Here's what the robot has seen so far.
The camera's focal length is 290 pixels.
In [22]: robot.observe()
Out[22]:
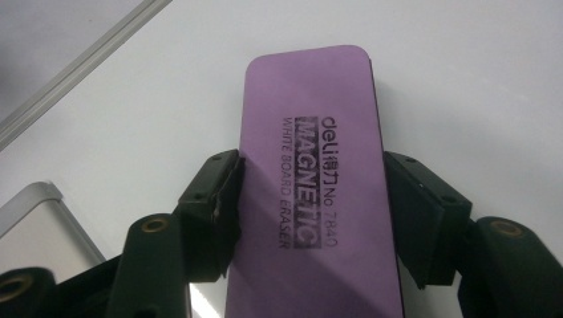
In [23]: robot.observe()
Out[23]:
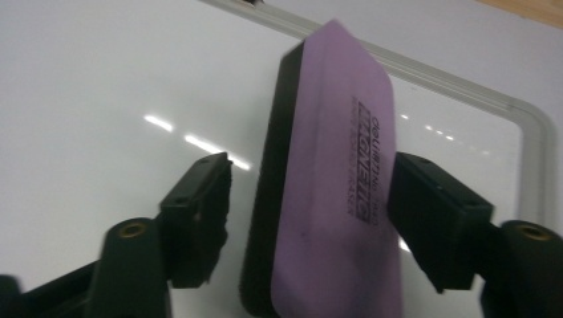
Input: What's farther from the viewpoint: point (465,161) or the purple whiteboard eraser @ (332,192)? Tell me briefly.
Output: Point (465,161), by depth.
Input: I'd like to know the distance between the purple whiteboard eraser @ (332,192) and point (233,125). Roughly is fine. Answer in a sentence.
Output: They're about 8cm apart.
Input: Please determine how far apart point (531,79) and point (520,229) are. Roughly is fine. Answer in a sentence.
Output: My estimate is 19cm.
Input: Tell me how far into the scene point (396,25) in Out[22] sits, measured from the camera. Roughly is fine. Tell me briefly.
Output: Roughly 15cm.
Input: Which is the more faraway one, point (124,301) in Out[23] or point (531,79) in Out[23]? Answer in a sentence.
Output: Point (531,79) in Out[23] is the more distant one.
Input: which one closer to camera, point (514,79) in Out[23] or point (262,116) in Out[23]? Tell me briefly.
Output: Should be point (262,116) in Out[23].
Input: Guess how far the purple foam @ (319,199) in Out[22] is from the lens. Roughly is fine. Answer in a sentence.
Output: It's about 8cm away.
